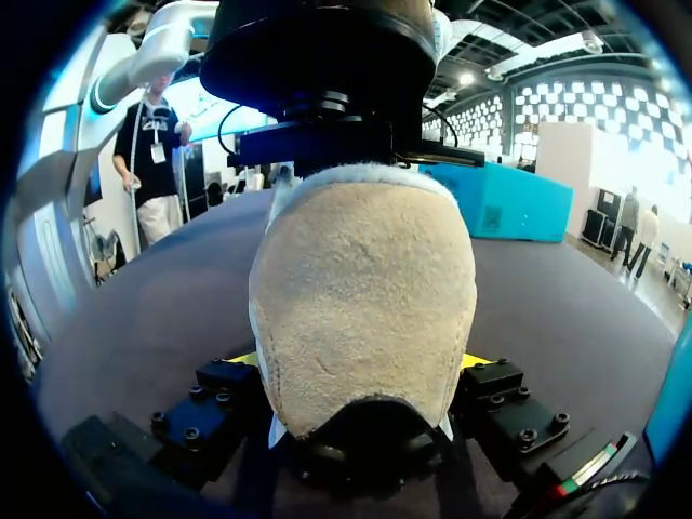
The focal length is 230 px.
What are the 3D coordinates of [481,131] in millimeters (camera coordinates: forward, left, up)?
(5129, -3525, 3935)

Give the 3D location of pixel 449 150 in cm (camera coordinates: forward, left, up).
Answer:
(9.6, -4.4, 5.7)

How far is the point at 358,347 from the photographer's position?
55 millimetres

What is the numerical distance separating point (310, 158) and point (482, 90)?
25.078 feet

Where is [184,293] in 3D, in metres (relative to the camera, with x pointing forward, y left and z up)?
(0.199, 0.199, -0.031)

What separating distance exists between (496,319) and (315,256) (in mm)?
194

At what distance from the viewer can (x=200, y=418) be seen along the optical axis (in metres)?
0.04

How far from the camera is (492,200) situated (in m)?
0.34

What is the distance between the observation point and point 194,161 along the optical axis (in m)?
2.05

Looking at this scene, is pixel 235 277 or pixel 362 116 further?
pixel 235 277

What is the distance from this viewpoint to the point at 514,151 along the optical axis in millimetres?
4659

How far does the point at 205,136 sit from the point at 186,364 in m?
2.06

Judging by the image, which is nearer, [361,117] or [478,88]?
[361,117]

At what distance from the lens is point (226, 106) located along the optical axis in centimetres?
130.2

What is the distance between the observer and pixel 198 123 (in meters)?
1.27

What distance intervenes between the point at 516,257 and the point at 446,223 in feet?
1.10

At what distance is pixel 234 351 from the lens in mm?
141

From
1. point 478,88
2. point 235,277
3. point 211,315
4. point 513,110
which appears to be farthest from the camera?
point 478,88

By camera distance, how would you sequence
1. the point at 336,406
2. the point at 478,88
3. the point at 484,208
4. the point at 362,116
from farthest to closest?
the point at 478,88, the point at 484,208, the point at 362,116, the point at 336,406

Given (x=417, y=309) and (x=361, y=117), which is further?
(x=361, y=117)

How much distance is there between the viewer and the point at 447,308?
0.06 m

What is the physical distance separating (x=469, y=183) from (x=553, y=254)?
0.728 ft

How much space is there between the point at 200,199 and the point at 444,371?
3237mm
